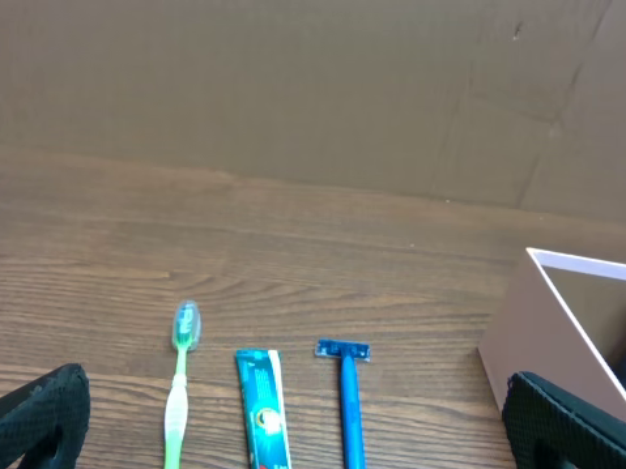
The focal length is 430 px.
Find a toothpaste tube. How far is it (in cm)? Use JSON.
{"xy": [260, 366], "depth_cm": 30.1}
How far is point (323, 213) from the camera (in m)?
0.542
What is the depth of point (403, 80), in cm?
54.5
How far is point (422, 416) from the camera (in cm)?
29.5
